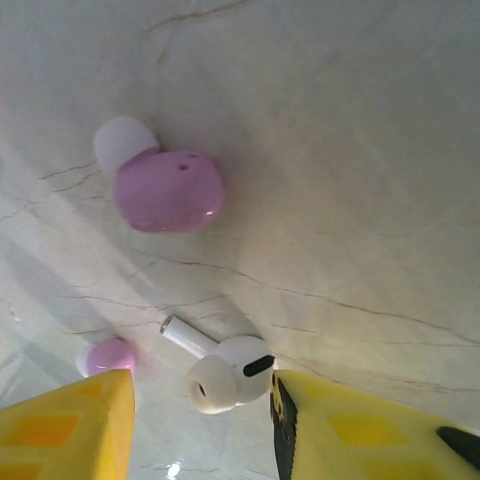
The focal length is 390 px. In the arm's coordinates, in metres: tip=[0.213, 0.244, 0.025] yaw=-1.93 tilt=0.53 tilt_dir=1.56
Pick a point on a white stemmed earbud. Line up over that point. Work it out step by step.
White stemmed earbud: pixel (225, 373)
Where the gripper would land: (205, 383)
Gap right in the image ≈ 0.003 m
Gap up in the image ≈ 0.002 m
Image right, in the arm's axes = (cos(yaw), sin(yaw)) = (cos(-1.93), sin(-1.93)) = (-0.352, -0.936)
Image up, in the arm's axes = (-sin(yaw), cos(yaw)) = (0.936, -0.352)
Move = gap right × image right + gap up × image up = 0.003 × (-0.352, -0.936) + 0.002 × (0.936, -0.352) = (0.001, -0.004) m
New position = tip + move = (0.213, 0.244) + (0.001, -0.004) = (0.214, 0.240) m
Distance to move = √(0.001² + (-0.004)²) = 0.004 m
Lined up before the move (within 0.02 m)? 0.004 < 0.02, so yes
